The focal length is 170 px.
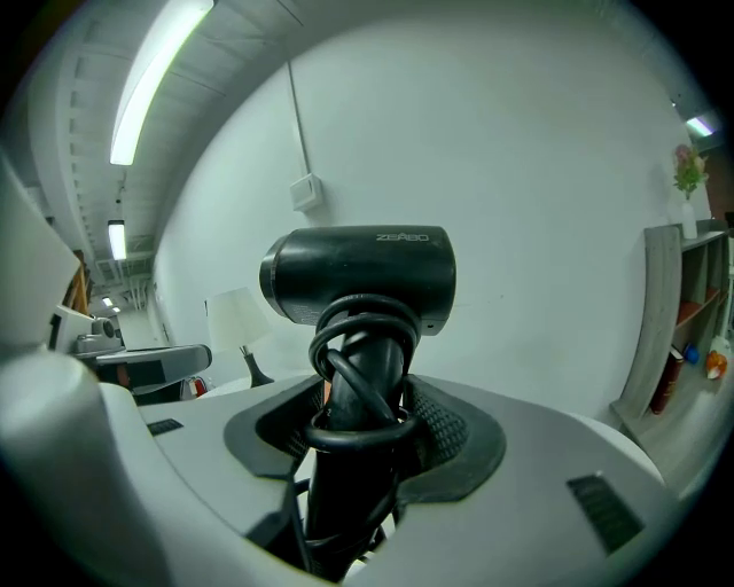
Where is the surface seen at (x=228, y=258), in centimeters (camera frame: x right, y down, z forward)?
(-67.9, -15.5, 71.2)

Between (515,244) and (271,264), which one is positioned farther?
(515,244)

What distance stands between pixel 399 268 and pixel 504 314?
40.4 cm

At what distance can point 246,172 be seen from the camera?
0.576m

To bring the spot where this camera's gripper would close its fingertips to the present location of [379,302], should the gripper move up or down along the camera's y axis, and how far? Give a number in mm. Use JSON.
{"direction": "up", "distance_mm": 46}

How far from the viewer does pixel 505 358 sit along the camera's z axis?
36.1 centimetres

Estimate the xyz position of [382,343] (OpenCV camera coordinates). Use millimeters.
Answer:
(9, 30, 93)

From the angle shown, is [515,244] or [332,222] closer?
[515,244]

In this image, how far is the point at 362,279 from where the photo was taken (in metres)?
0.102

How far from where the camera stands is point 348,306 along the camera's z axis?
0.099 m

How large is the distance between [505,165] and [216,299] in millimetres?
862

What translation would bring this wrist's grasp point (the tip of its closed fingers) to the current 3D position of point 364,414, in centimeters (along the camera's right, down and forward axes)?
(0.6, 0.8, -3.3)

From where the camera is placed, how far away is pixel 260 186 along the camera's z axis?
1.815 feet

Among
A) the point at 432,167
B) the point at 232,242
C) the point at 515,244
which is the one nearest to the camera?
the point at 515,244

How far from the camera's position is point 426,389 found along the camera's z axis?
7.8cm

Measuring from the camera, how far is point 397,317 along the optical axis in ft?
0.315

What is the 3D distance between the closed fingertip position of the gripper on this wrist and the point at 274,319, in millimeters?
646

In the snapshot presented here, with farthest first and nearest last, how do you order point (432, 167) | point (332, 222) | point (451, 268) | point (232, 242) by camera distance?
1. point (232, 242)
2. point (332, 222)
3. point (432, 167)
4. point (451, 268)

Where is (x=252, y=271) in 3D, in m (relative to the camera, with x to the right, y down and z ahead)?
(-0.478, -0.079, 0.648)

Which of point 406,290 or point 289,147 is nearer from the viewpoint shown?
point 406,290

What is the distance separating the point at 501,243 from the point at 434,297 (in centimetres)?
36.6

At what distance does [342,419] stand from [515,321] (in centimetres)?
45.8

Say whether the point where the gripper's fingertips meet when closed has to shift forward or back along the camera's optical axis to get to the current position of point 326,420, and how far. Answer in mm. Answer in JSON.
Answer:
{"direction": "back", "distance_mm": 27}

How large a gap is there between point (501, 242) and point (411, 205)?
0.228 meters

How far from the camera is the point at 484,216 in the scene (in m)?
0.330

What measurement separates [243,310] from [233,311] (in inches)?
1.23

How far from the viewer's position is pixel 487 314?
0.365 m
